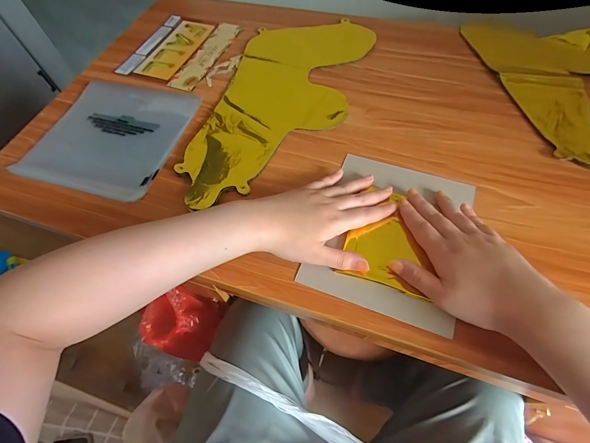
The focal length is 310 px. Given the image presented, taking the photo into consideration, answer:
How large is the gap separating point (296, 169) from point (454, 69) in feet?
1.009

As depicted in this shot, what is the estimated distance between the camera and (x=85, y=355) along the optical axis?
1039 mm

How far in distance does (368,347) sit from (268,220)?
15.24 inches

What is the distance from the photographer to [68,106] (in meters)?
0.492

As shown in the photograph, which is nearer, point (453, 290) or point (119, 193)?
point (453, 290)

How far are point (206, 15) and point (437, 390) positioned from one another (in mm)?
818

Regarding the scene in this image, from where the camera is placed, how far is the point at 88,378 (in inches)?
41.79

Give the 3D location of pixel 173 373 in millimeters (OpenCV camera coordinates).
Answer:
(-359, 447, 925)

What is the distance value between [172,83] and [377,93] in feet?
1.073

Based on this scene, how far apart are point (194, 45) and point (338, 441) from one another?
2.258 feet

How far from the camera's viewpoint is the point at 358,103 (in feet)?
1.537

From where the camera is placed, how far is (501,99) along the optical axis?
45.4 cm

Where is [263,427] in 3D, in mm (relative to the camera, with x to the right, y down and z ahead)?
(-45, 294, 448)

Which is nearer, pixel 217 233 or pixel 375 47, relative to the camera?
pixel 217 233

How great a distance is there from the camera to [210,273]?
340 millimetres

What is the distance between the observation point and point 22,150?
1.461 feet

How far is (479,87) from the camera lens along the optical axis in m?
0.469

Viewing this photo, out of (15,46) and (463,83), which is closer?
(463,83)

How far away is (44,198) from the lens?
39.8 cm

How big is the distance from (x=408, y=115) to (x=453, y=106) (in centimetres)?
6.9

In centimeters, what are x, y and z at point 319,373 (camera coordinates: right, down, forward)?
(7.4, 44.9, 92.8)

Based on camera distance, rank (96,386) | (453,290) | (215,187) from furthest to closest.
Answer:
(96,386) → (215,187) → (453,290)

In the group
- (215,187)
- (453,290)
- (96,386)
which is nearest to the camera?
(453,290)
